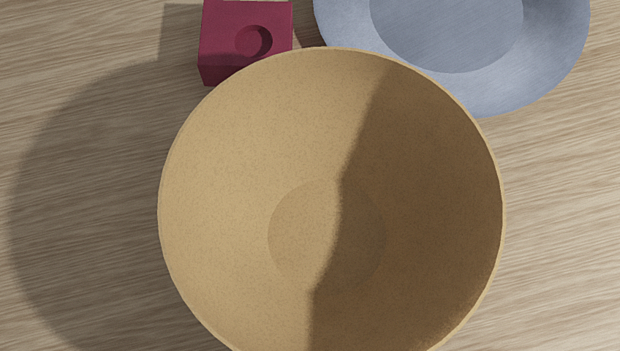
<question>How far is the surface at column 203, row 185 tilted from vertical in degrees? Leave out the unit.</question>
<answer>28</answer>
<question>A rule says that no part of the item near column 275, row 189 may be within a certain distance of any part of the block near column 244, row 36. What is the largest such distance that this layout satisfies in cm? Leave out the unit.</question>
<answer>3.9</answer>
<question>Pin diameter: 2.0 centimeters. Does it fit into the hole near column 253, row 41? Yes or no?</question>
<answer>yes</answer>
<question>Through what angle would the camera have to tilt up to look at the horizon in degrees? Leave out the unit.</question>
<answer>70</answer>
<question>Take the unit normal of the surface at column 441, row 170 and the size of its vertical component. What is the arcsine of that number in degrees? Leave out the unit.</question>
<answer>31</answer>
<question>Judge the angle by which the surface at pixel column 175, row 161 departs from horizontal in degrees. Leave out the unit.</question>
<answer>87</answer>
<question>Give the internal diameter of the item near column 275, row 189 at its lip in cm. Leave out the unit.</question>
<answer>19.6</answer>
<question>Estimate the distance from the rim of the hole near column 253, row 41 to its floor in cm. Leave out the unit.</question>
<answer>0.8</answer>
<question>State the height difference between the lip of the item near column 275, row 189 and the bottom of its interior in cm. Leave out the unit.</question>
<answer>9.3</answer>
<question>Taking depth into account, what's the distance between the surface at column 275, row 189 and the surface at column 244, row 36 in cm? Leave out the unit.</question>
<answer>12.5</answer>
